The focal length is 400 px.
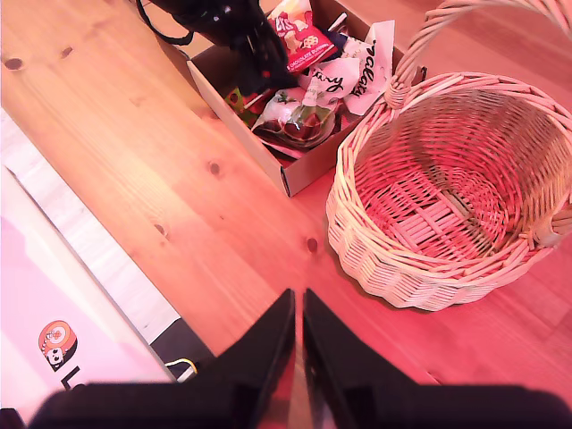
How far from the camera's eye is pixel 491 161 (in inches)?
16.98

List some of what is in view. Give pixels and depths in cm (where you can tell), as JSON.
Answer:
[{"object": "orange logo", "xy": [54, 343], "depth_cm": 41.2}, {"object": "box", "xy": [242, 117]}]

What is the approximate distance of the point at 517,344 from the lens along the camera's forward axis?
37.6 centimetres

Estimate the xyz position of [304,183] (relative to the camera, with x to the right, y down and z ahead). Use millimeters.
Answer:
(14, -38, 457)

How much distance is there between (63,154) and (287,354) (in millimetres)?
532

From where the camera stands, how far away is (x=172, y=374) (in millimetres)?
398

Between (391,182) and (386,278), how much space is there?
149 mm

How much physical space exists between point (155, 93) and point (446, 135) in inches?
15.19

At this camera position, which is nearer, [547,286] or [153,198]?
[547,286]

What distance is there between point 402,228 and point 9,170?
49.7 centimetres

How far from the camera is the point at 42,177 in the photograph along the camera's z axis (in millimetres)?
519

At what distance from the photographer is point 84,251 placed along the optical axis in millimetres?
467

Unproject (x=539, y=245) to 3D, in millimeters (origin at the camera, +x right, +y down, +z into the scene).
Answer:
(176, 20, 289)

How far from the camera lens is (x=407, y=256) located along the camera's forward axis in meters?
0.297

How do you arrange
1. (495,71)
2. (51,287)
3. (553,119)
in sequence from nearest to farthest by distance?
1. (553,119)
2. (51,287)
3. (495,71)

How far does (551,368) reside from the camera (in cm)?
36.4

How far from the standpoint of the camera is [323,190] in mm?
467

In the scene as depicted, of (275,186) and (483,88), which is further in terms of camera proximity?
(275,186)
